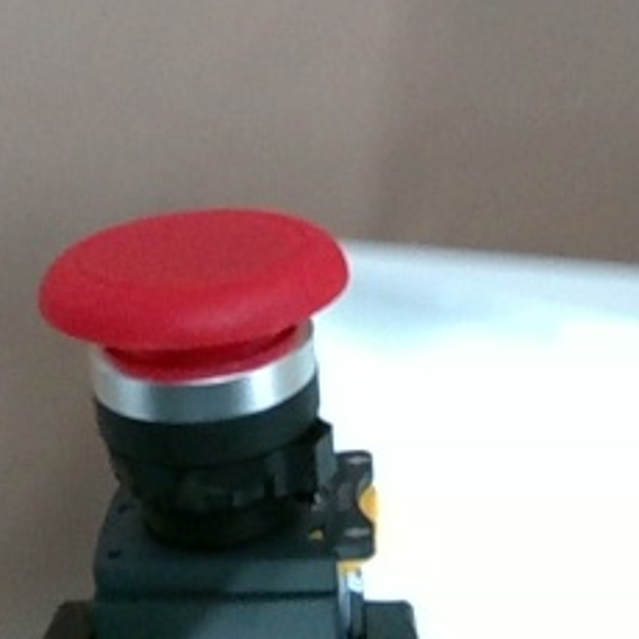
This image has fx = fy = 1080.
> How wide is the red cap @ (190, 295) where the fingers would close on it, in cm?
Looks like 4.0 cm.
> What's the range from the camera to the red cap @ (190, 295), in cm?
Close to 13.6 cm.
